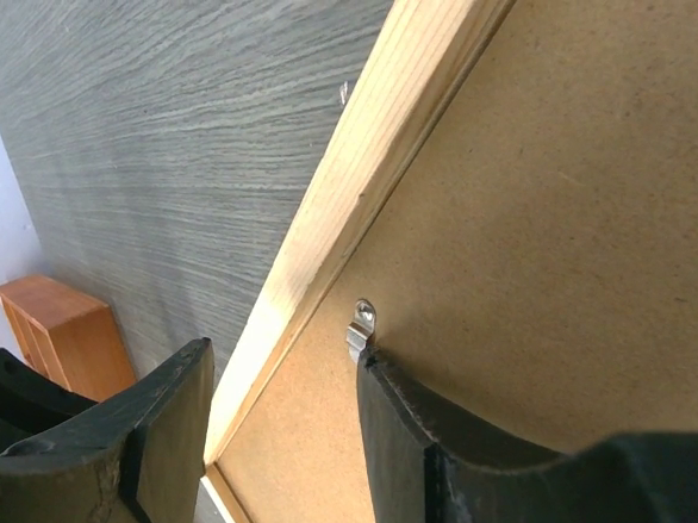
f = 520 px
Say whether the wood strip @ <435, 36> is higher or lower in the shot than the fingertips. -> Higher
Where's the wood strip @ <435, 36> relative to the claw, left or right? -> Right
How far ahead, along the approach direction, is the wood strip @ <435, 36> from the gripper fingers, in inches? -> 0.4 inches
